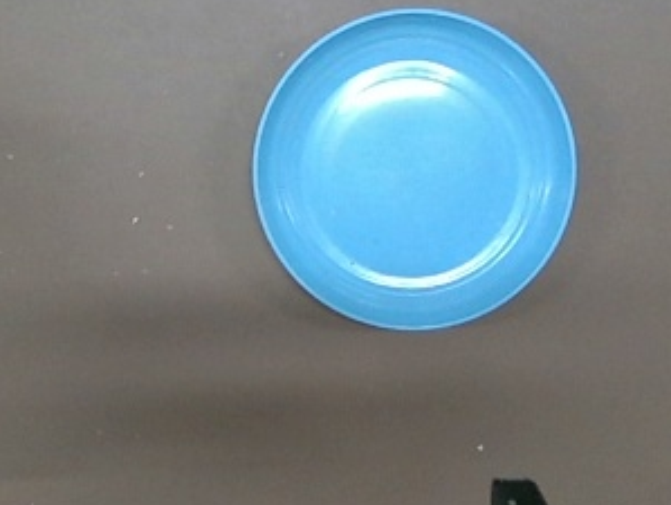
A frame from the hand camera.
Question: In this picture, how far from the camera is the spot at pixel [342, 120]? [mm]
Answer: 544 mm

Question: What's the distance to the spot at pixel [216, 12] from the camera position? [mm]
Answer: 541 mm

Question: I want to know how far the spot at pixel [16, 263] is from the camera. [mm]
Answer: 561 mm

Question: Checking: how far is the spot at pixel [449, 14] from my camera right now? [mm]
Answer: 523 mm

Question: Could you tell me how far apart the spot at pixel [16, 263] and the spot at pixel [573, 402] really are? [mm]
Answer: 374 mm

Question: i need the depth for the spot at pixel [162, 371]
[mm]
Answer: 575 mm

